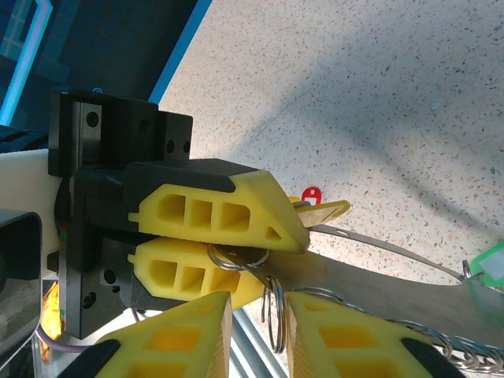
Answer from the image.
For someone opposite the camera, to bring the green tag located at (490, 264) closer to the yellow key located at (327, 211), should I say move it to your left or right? right
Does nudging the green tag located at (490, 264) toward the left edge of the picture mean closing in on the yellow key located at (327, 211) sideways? yes
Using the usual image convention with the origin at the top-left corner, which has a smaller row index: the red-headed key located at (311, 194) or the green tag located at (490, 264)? the red-headed key
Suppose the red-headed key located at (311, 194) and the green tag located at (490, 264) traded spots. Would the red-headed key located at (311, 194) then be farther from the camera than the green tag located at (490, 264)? no
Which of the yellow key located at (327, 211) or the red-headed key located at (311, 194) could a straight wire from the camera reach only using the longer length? the red-headed key
